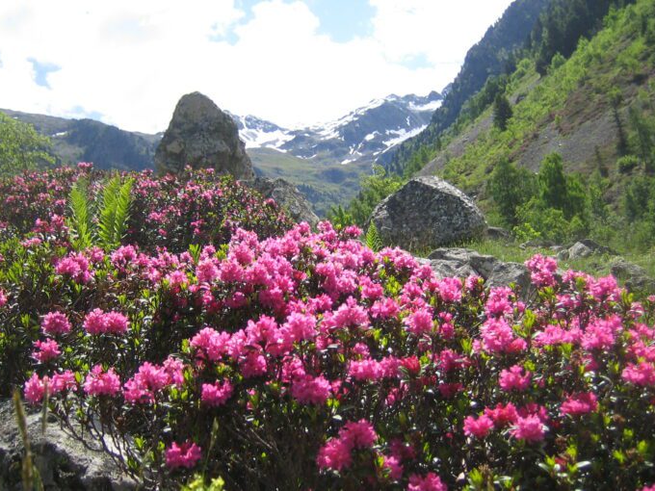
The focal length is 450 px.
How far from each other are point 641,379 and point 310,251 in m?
2.74

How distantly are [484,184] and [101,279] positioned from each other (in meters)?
80.0

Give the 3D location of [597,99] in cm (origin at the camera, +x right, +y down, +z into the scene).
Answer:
(4551, -2456, 7420)

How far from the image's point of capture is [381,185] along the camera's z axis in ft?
190

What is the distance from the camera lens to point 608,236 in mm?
36681

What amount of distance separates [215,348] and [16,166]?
45550 mm

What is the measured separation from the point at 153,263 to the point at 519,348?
11.9 feet

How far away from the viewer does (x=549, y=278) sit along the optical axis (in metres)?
4.19

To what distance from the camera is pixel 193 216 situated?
28.9 ft

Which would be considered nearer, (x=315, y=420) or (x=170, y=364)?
(x=315, y=420)

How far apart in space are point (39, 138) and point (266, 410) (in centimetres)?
4815

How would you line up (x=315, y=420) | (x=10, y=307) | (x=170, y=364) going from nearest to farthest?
(x=315, y=420), (x=170, y=364), (x=10, y=307)

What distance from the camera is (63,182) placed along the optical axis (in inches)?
456

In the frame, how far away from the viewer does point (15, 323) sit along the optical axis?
367cm

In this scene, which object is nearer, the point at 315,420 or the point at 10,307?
the point at 315,420

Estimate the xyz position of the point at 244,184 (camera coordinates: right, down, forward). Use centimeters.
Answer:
(-233, -171, 1258)

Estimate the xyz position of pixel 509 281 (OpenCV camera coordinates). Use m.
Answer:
(2.80, 0.56, 6.83)

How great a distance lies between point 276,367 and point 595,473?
65.8 inches

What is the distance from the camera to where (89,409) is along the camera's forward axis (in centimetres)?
273

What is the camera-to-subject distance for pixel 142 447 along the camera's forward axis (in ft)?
8.65

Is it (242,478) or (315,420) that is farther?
(242,478)

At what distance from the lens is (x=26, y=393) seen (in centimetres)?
257

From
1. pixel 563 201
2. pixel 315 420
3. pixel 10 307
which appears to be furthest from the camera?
pixel 563 201
